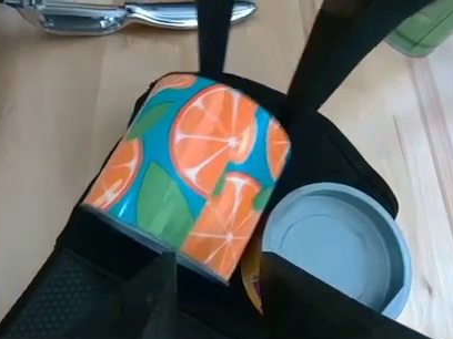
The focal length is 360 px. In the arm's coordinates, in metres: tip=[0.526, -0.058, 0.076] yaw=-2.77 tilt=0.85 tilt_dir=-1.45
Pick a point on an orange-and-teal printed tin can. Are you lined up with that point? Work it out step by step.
Orange-and-teal printed tin can: pixel (183, 186)
Spot straight below the gripper: (208, 271)
Offset right in the image ~ -0.011 m
Offset up in the image ~ 0.024 m
Image right, in the arm's axes = (cos(yaw), sin(yaw)) = (cos(-2.77), sin(-2.77)) = (-0.932, -0.363)
Image up, in the arm's axes = (-sin(yaw), cos(yaw)) = (0.363, -0.932)
Move = offset right * image right + offset up * image up = -0.011 * (-0.932, -0.363) + 0.024 * (0.363, -0.932) = (0.019, -0.018) m
Target = tip + move = (0.526, -0.058) + (0.019, -0.018) = (0.545, -0.076) m
Distance to move = sqrt(0.019**2 + (-0.018)**2) = 0.026 m
Lined up (within 0.02 m)? 0.026 >= 0.02, so no
